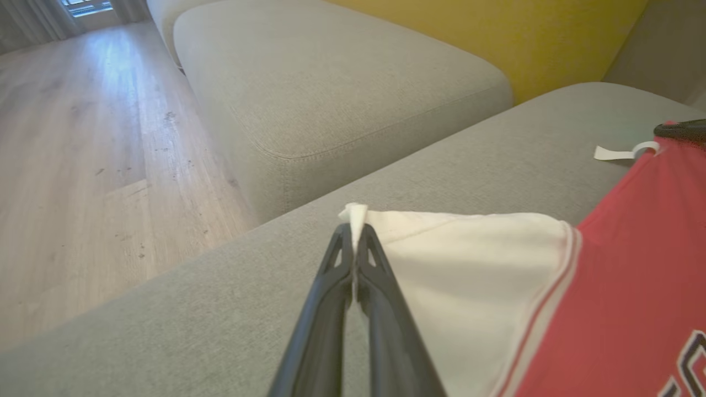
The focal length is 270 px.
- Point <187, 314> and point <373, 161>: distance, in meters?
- 0.320 meters
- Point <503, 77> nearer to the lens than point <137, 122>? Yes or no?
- yes
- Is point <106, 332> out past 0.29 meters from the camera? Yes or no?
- no
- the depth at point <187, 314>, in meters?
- 0.198 meters
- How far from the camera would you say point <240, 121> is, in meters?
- 0.461 meters
